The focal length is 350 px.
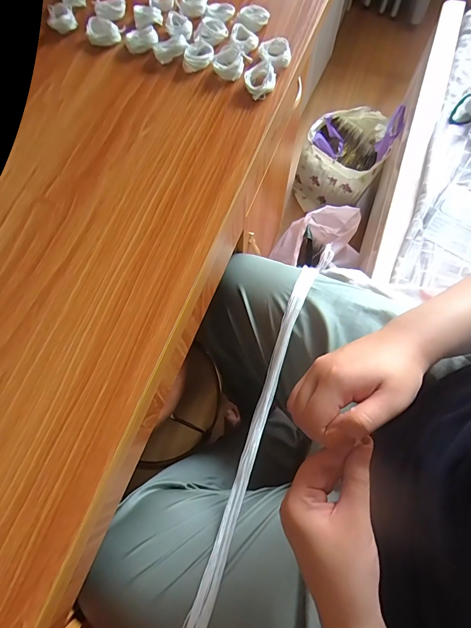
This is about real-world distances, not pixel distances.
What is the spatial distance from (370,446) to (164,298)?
0.20 metres

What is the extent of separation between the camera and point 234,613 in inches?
13.51

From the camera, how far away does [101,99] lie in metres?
0.32

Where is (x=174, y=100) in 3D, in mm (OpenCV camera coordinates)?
(-56, -194, 319)

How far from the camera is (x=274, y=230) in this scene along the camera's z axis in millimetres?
997

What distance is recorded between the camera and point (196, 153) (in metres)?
0.30

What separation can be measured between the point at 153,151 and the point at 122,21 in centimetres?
17.8

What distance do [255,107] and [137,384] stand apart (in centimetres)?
25.9

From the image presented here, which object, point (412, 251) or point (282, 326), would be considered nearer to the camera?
point (282, 326)

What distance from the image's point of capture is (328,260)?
2.644ft

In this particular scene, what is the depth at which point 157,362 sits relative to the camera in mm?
239

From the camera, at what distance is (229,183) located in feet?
0.94

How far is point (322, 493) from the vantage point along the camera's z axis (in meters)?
0.28

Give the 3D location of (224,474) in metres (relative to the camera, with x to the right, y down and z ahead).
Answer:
(-0.016, 0.240, 0.522)

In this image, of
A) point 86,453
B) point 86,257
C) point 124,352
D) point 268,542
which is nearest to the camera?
point 86,453

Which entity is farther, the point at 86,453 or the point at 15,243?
the point at 15,243

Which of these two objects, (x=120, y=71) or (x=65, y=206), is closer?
(x=65, y=206)

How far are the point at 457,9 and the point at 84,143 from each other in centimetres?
102.4

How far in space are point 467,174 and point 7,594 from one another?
0.88 m

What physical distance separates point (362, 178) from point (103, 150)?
2.783ft

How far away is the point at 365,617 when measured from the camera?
0.24 metres

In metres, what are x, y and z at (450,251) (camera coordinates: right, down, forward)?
(0.398, -0.116, 0.649)

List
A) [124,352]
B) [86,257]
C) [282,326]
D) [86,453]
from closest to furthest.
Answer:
[86,453] < [124,352] < [86,257] < [282,326]
